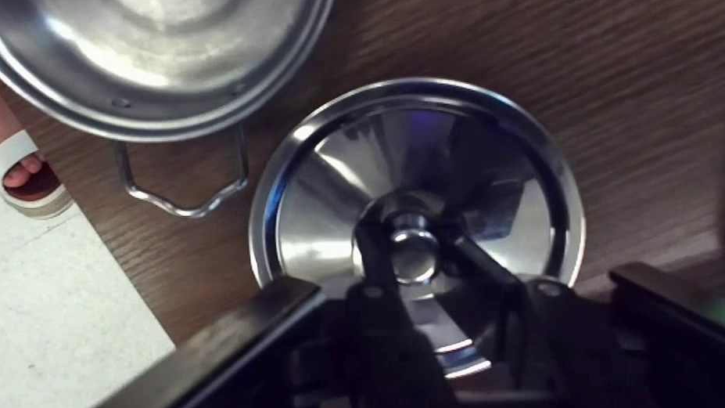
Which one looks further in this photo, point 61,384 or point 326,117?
point 61,384

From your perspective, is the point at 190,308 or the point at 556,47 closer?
the point at 556,47

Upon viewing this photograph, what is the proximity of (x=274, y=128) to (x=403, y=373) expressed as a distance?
0.100 metres

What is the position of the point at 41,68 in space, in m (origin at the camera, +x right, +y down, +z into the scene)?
(-0.087, -0.037, 0.149)

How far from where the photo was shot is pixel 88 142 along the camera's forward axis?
7.01 inches

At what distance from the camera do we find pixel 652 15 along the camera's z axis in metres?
0.158

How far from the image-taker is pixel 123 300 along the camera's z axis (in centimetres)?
99.3

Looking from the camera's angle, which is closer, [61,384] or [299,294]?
[299,294]

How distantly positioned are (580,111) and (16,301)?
1.101 metres

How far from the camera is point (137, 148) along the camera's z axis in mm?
177

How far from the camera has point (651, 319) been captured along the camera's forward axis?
0.122 meters

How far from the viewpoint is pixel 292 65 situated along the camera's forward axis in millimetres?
143

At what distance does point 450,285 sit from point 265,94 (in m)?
0.071

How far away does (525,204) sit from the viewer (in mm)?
172

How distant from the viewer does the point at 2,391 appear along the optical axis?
1079mm

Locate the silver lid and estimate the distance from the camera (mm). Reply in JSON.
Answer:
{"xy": [371, 158], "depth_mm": 167}

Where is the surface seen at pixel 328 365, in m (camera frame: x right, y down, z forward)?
(-0.007, 0.034, 0.121)

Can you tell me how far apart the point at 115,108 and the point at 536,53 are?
11.7 centimetres
